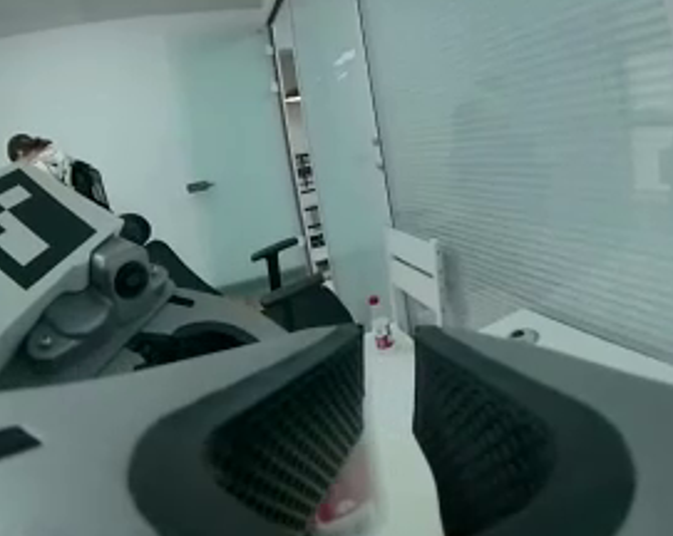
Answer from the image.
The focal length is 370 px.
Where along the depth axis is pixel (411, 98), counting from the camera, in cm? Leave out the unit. 100.7
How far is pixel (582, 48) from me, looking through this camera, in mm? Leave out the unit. 460
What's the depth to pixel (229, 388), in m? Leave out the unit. 0.082
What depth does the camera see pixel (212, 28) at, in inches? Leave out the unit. 100.7
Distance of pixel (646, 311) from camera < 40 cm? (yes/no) No.
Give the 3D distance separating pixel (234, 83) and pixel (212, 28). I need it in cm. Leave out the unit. 49.6
